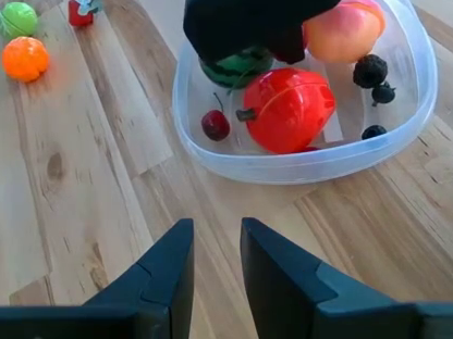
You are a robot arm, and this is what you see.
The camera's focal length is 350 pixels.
<question>Comparing closeness to the camera, which of these claims is accurate: the striped green ball @ (232, 72) is nearer or the orange ball @ (24, 53) is nearer?</question>
<answer>The striped green ball is nearer</answer>
<question>When the striped green ball @ (232, 72) and the orange ball @ (24, 53) are slid together sideways, which edge of the orange ball @ (24, 53) makes contact, right or left?</question>
<answer>Right</answer>
<question>For a time-of-flight sensor at the lens, would the orange ball @ (24, 53) or the striped green ball @ (232, 72) return its echo earlier? Answer the striped green ball @ (232, 72) or the orange ball @ (24, 53).</question>
<answer>The striped green ball</answer>
<question>Which way does the striped green ball @ (232, 72) slide in the picture if it's pulled away from the orange ball @ (24, 53), right or left?</question>
<answer>Right</answer>
